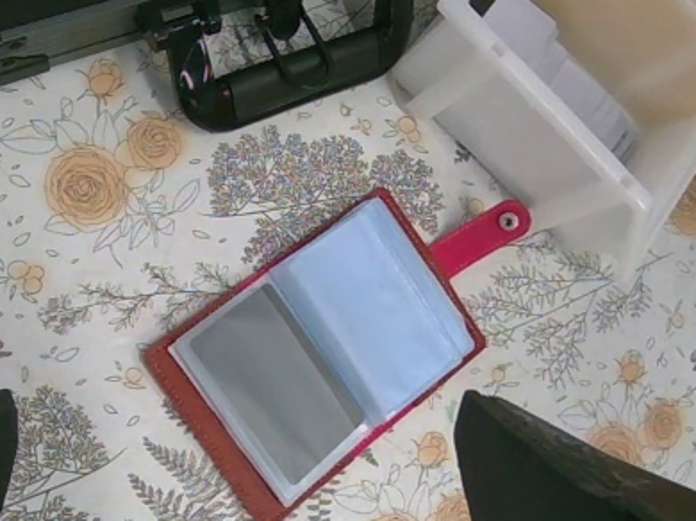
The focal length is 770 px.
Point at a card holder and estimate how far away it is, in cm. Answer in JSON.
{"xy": [318, 352], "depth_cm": 38.2}
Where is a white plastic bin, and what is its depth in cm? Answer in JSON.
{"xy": [655, 33], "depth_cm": 41.4}
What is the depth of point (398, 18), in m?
0.393
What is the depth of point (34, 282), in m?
0.354
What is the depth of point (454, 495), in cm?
40.3
